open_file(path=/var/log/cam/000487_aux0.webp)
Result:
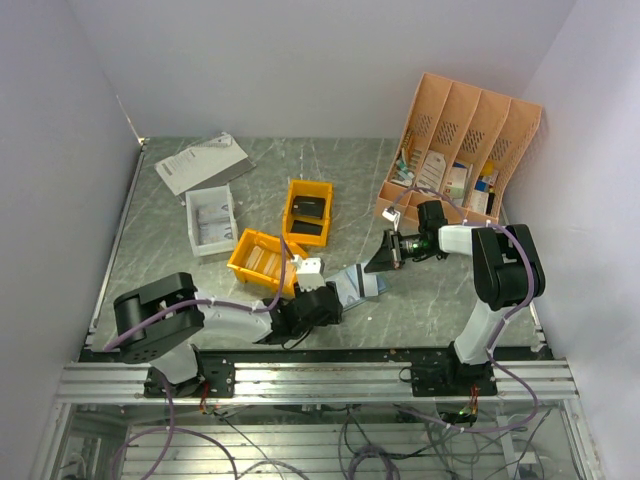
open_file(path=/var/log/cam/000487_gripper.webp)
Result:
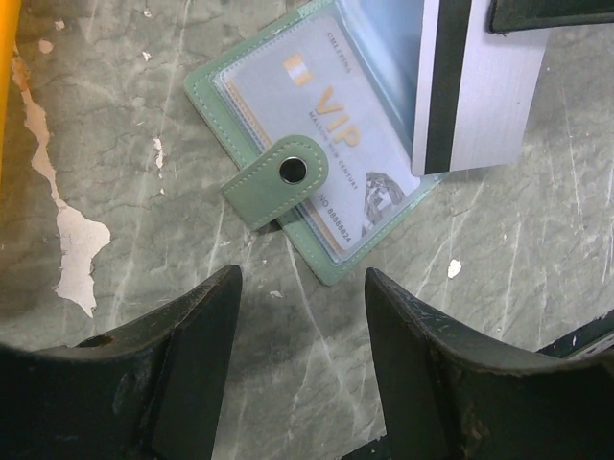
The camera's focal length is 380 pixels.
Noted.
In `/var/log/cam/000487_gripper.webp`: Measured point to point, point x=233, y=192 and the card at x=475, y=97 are 0.110 metres apart.
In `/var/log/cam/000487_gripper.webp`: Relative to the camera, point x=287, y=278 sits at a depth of 0.164 metres.
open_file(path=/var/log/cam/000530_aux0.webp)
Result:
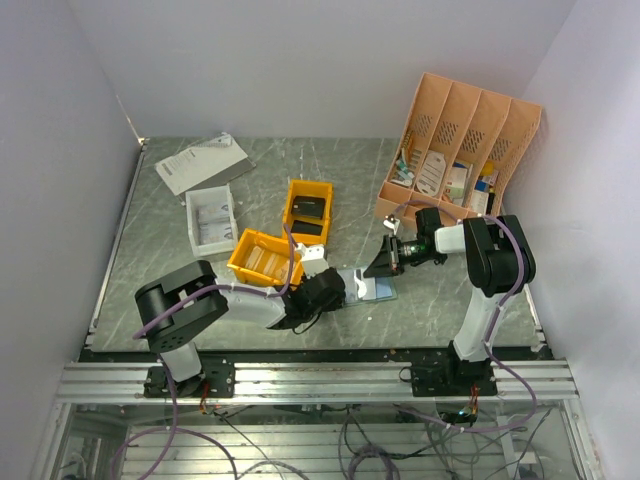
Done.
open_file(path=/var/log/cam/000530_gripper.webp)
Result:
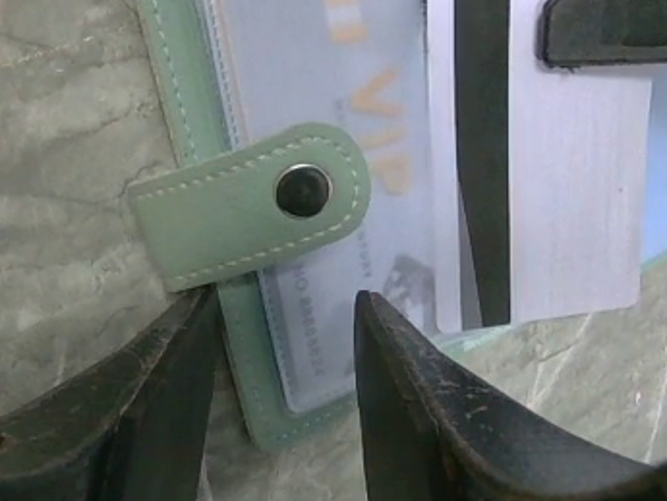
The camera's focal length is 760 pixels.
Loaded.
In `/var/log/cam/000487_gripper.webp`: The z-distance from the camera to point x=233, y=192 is 0.142 metres.
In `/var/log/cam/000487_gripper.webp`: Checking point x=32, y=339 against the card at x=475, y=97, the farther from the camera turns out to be the card at x=475, y=97.
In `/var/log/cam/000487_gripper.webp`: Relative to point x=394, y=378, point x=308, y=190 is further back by 0.030 metres.
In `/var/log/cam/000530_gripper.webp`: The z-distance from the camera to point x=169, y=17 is 0.141 metres.
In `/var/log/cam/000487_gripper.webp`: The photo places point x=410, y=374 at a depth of 0.088 metres.
